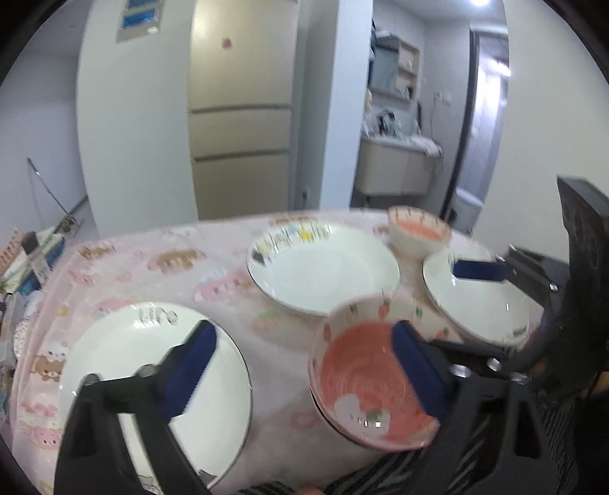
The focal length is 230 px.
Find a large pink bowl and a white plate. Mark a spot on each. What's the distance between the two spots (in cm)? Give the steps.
Large pink bowl: pixel (362, 390), depth ≈ 16.0 cm
White plate: pixel (311, 267), depth ≈ 33.6 cm
Offset in the image plane ≈ 9.8 cm
Depth offset = 33.6 − 16.0 = 17.6 cm
Total distance = √(offset in the image plane² + depth offset²) = √(9.8² + 17.6²) = 20.1 cm
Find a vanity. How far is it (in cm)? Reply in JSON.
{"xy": [392, 167], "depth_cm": 155.2}
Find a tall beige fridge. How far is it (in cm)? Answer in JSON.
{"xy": [233, 150], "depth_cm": 104.8}
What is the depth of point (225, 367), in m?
0.184
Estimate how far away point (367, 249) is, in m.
0.356
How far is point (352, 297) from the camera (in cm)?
29.0
